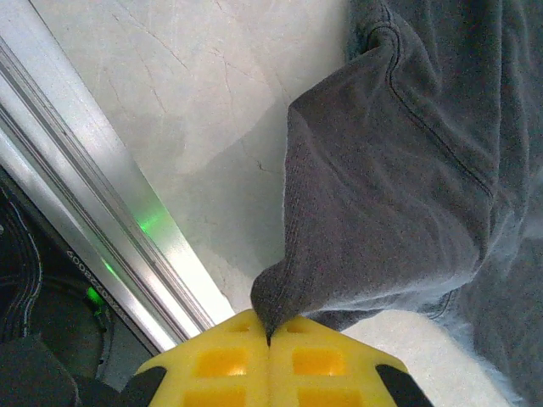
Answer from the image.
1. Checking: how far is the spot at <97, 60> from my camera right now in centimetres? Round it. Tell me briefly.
Estimated at 15 centimeters.
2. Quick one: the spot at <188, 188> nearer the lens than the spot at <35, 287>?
No
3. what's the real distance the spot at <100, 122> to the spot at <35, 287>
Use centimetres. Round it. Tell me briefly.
Just about 8 centimeters.
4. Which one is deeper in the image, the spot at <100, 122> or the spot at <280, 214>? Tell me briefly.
The spot at <280, 214> is more distant.
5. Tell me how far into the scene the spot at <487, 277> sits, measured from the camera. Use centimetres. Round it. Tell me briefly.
That's 25 centimeters.
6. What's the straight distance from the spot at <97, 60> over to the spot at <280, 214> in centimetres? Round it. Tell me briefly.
Estimated: 12 centimeters.
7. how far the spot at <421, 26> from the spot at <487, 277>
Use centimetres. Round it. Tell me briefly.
Looks like 19 centimeters.
